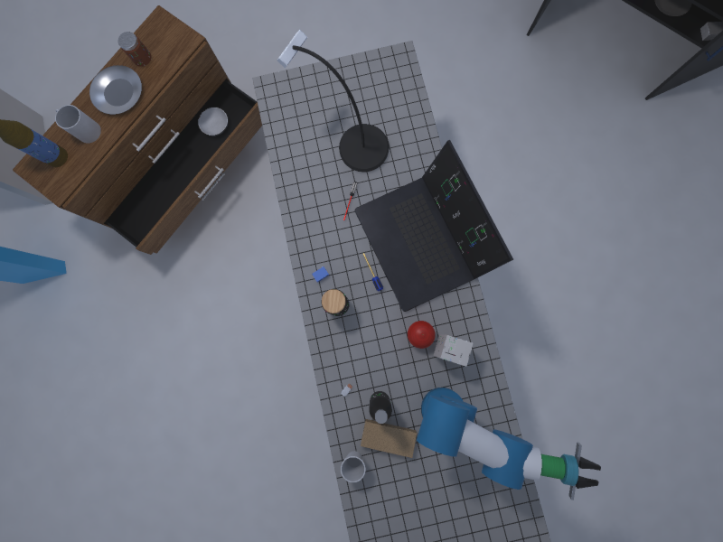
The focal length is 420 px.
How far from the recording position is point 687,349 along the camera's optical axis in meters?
1.868

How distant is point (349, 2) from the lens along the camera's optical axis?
2.166 m

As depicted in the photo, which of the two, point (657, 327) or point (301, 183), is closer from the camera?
point (301, 183)

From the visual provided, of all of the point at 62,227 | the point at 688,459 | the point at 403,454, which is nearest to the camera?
the point at 403,454

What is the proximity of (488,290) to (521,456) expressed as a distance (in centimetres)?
103.7

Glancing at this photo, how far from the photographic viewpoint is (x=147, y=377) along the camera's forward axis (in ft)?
6.310

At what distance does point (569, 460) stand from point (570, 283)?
3.688ft

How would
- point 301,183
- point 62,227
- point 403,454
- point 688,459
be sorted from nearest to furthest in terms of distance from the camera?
point 403,454, point 301,183, point 688,459, point 62,227

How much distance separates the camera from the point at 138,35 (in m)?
1.545

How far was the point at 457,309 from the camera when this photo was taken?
1272mm

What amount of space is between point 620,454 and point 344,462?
135.0cm

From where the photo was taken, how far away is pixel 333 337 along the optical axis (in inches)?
50.07

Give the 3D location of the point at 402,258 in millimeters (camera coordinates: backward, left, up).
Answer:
(-1288, -125, 37)

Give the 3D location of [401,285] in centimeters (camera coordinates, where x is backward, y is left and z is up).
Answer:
(-127.6, -12.2, -4.2)

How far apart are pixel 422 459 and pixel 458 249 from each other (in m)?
0.623

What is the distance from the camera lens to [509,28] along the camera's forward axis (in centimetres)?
211.8

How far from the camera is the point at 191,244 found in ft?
6.585

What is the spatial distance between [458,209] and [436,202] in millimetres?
115

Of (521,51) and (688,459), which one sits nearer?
(688,459)

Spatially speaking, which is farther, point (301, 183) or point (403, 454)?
point (301, 183)

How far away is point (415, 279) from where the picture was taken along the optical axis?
127.7 centimetres

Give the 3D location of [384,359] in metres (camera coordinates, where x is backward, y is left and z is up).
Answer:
(-1.258, -0.069, -0.265)

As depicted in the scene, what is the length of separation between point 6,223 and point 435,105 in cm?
216.5
